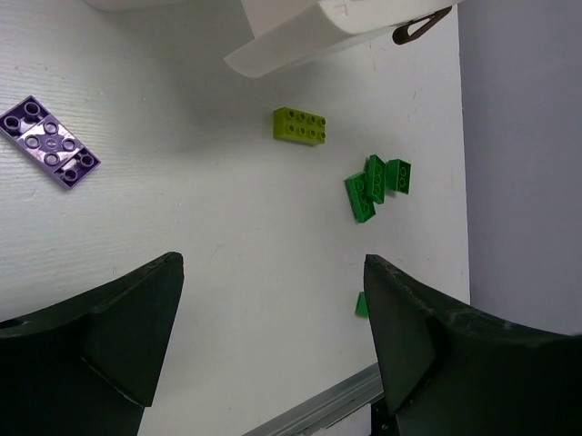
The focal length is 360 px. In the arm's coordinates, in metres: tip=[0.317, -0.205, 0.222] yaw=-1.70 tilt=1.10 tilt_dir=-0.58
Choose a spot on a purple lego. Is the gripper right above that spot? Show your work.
Purple lego: at (27, 124)
Where the gripper would land: (123, 249)
Gap right in the image: about -0.071 m
Gap up in the image: about 0.092 m
Image right, in the arm's axes = (cos(yaw), sin(yaw)) = (cos(-1.70), sin(-1.70)) = (-0.129, -0.992)
Image up, in the arm's axes = (-sin(yaw), cos(yaw)) = (0.992, -0.129)
Move = gap right * image right + gap up * image up = -0.071 * (-0.129, -0.992) + 0.092 * (0.992, -0.129) = (0.100, 0.059) m
New position = tip + move = (0.317, -0.205) + (0.100, 0.059) = (0.417, -0.146) m
Length of the move = sqrt(0.100^2 + 0.059^2) = 0.116 m
Lined up (within 0.02 m)? 0.116 >= 0.02, so no
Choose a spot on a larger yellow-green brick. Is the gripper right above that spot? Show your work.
Larger yellow-green brick: at (296, 126)
Where the gripper would land: (123, 249)
Gap right in the image: about 0.173 m
Gap up in the image: about 0.135 m
Image right, in the arm's axes = (cos(yaw), sin(yaw)) = (cos(-1.70), sin(-1.70)) = (-0.129, -0.992)
Image up, in the arm's axes = (-sin(yaw), cos(yaw)) = (0.992, -0.129)
Move = gap right * image right + gap up * image up = 0.173 * (-0.129, -0.992) + 0.135 * (0.992, -0.129) = (0.112, -0.189) m
New position = tip + move = (0.317, -0.205) + (0.112, -0.189) = (0.429, -0.394) m
Length of the move = sqrt(0.112^2 + (-0.189)^2) = 0.220 m
Lined up (within 0.02 m)? 0.220 >= 0.02, so no
